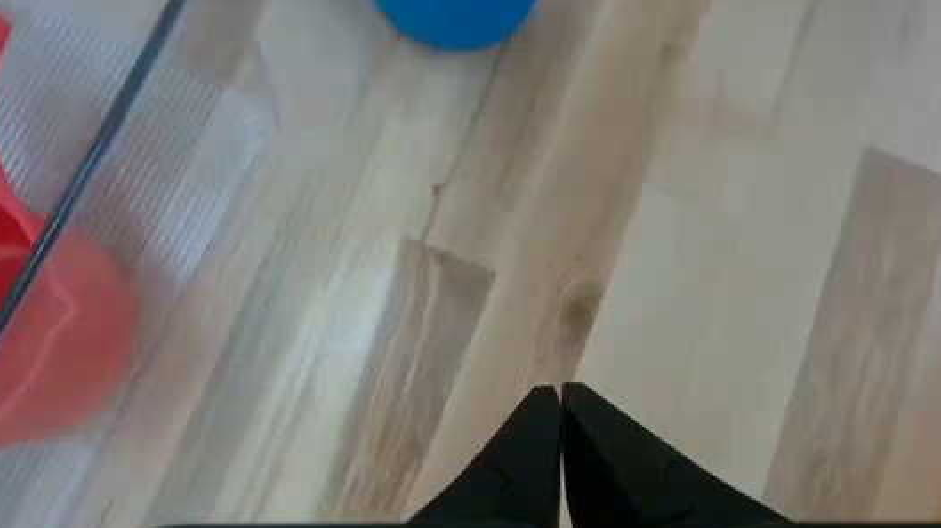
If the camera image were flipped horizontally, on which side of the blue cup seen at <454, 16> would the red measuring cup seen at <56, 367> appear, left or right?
right
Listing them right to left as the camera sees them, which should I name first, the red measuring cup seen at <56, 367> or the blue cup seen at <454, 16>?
the blue cup
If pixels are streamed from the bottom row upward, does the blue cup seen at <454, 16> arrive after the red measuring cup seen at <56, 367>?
yes
